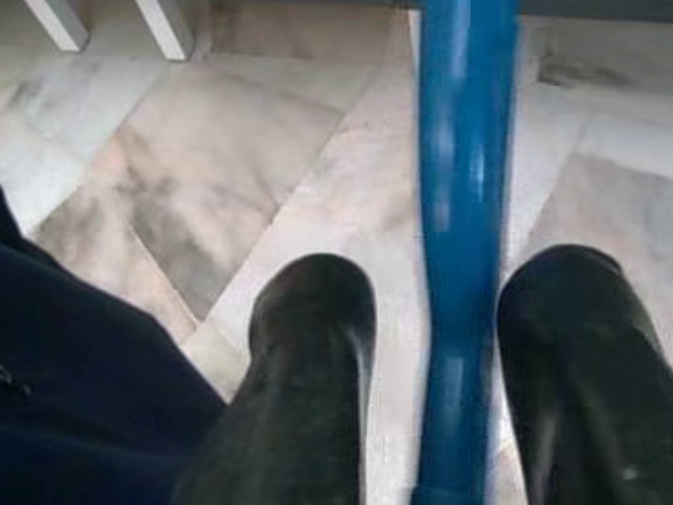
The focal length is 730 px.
From the lens, pixel (285,64) is about 104.9 cm away.
Measured from the camera, the farther of pixel (429,480) and pixel (635,75) is pixel (635,75).
Seen from the camera, pixel (363,350) lies at a depth of 9.7 cm.
The depth of pixel (208,221) is 94.5 cm.
Seen from the camera, pixel (64,172) lies at a depth of 102.1 cm.
The estimated distance from pixel (243,59) to pixel (285,64) is 6.4 cm.
